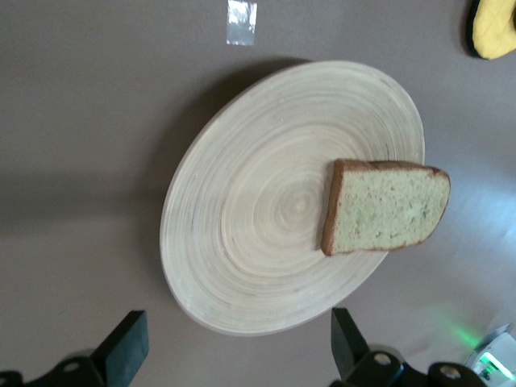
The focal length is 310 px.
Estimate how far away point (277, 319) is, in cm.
37.0
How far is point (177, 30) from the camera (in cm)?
22.4
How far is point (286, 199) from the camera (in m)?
0.320
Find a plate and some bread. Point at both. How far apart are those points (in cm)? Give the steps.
Plate: at (266, 218), depth: about 31.7 cm
Bread: at (386, 208), depth: about 34.2 cm
Offset across the image: about 13.3 cm
Depth offset = 34.2 - 31.7 = 2.5 cm
Distance = sqrt(offset across the image^2 + depth offset^2) = sqrt(13.3^2 + 2.5^2) = 13.5 cm
